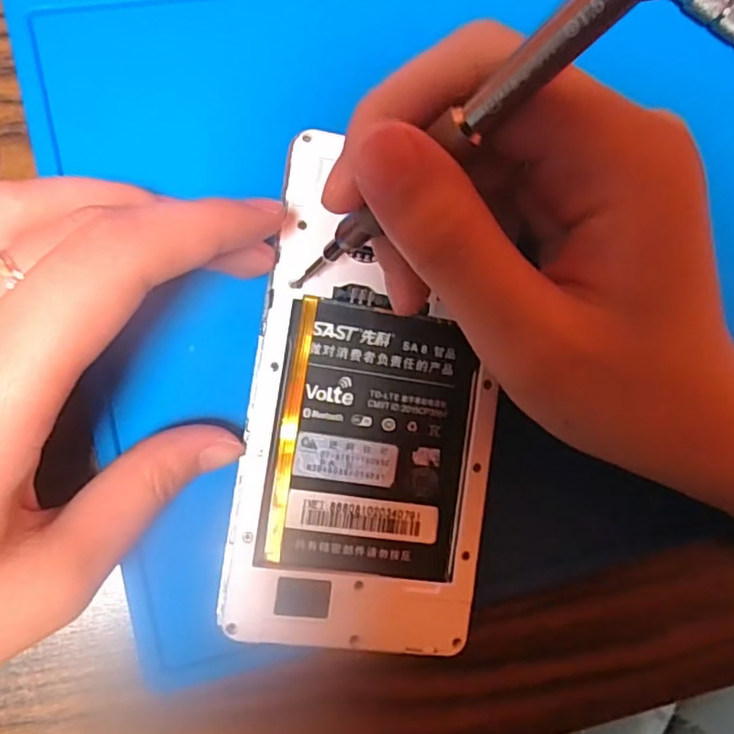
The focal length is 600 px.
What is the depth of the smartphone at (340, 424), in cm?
16.9
